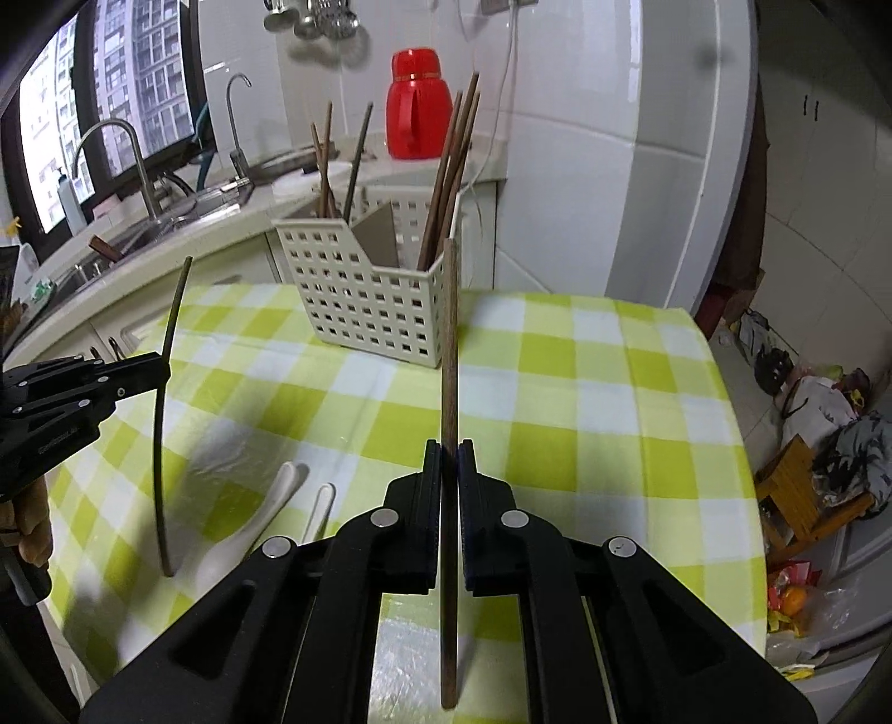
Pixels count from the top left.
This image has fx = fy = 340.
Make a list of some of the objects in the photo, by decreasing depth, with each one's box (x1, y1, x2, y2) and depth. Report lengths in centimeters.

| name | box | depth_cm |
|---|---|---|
| metal faucet | [226, 72, 252, 178] | 65.1 |
| red thermos jug | [386, 48, 452, 160] | 47.4 |
| white plastic basket | [273, 187, 443, 368] | 29.2 |
| white spoon | [195, 462, 307, 596] | 18.3 |

